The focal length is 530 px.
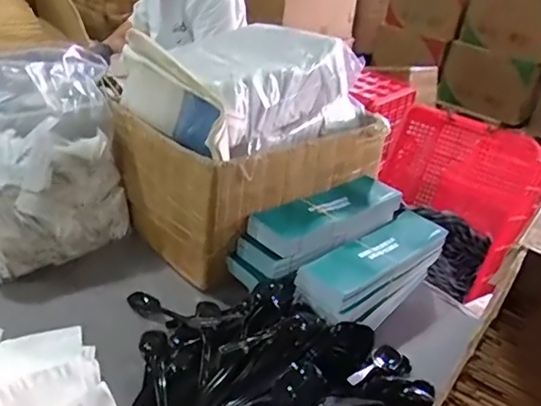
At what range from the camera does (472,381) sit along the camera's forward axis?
0.663 metres

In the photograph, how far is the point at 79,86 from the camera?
33.03 inches

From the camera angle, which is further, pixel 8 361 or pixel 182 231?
pixel 182 231

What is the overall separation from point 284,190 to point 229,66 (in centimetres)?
20.8

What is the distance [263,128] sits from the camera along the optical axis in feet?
2.636

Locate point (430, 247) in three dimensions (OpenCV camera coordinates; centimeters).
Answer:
(24.9, 7.0, 82.7)

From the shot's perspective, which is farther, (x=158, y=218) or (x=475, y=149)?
(x=475, y=149)

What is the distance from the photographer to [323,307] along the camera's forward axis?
717mm

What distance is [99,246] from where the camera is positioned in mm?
852

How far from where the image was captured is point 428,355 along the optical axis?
0.688 meters

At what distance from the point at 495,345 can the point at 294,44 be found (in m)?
0.530

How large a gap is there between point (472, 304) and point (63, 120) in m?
0.900

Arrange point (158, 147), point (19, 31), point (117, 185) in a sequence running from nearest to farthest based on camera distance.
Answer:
1. point (158, 147)
2. point (117, 185)
3. point (19, 31)

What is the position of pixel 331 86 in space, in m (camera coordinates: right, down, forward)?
(0.103, -0.196, 0.894)

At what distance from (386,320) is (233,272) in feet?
0.765

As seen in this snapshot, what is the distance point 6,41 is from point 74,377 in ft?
5.144

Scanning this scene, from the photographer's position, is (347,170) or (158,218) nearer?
(158,218)

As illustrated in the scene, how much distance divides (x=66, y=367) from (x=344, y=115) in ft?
2.136

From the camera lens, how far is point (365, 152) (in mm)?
931

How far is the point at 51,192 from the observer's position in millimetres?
786

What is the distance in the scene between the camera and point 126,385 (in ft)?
2.036

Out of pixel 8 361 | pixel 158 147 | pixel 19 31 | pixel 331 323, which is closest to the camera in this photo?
pixel 8 361

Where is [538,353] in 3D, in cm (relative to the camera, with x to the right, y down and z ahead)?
(36.4, 20.4, 72.1)
